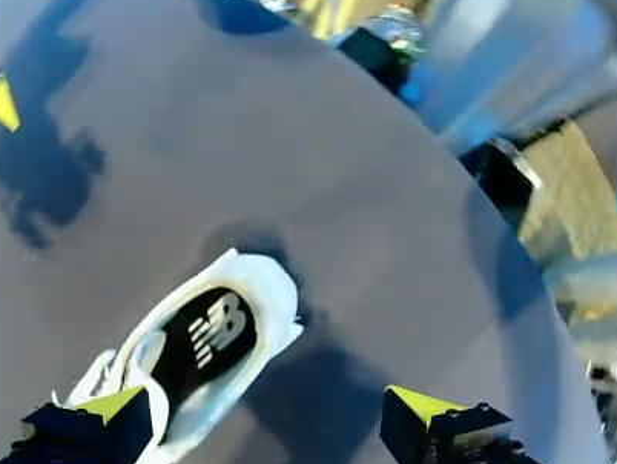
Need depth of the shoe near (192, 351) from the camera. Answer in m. About 0.220 metres.
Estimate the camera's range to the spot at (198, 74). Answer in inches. About 12.0 inches.
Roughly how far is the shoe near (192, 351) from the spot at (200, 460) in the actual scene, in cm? About 12.4 centimetres.
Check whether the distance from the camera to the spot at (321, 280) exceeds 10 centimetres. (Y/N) Y.
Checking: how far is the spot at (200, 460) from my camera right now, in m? About 0.235 metres.
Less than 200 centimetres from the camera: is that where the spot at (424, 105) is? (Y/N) Y.
